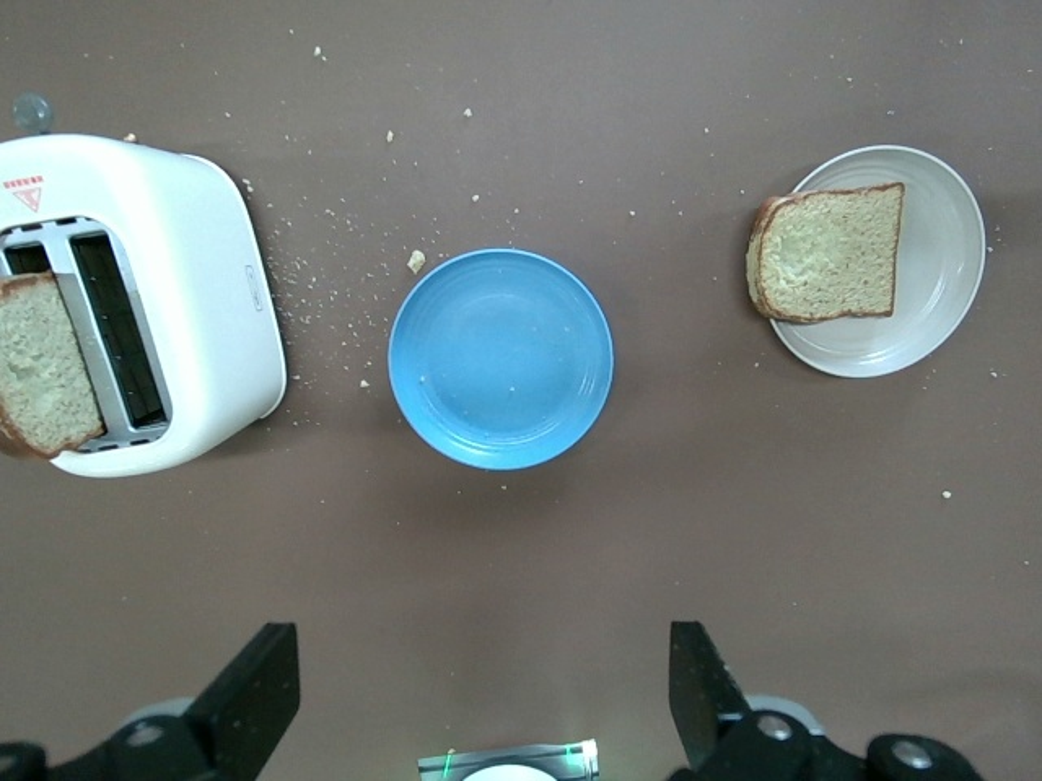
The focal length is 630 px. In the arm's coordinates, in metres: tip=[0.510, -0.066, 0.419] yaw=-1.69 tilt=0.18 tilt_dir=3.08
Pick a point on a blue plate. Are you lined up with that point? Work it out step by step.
Blue plate: pixel (500, 362)
Where the gripper would land: (509, 342)
Gap right in the picture ~ -0.009 m
Gap up in the picture ~ -0.018 m
Picture right, in the arm's axes = (cos(yaw), sin(yaw)) = (cos(-1.69), sin(-1.69)) = (-0.119, -0.993)
Picture up, in the arm's axes = (-sin(yaw), cos(yaw)) = (0.993, -0.119)
Move = gap right * picture right + gap up * picture up = -0.009 * (-0.119, -0.993) + (-0.018) * (0.993, -0.119) = (-0.017, 0.011) m
Target = tip + move = (0.510, -0.066) + (-0.017, 0.011) = (0.493, -0.055) m
Length of the move = sqrt((-0.017)**2 + 0.011**2) = 0.02025 m
Lined up (within 0.02 m)? 0.02025 >= 0.02, so no
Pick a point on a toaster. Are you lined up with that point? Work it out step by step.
Toaster: pixel (142, 231)
Where the gripper would land: (509, 342)
Gap right in the picture ~ -0.226 m
Gap up in the picture ~ 0.104 m
Picture right, in the arm's axes = (cos(yaw), sin(yaw)) = (cos(-1.69), sin(-1.69)) = (-0.119, -0.993)
Picture up, in the arm's axes = (-sin(yaw), cos(yaw)) = (0.993, -0.119)
Move = gap right * picture right + gap up * picture up = -0.226 * (-0.119, -0.993) + 0.104 * (0.993, -0.119) = (0.130, 0.212) m
Target = tip + move = (0.510, -0.066) + (0.130, 0.212) = (0.640, 0.146) m
Length of the move = sqrt(0.130**2 + 0.212**2) = 0.249 m
Lined up (within 0.02 m)? 0.249 >= 0.02, so no
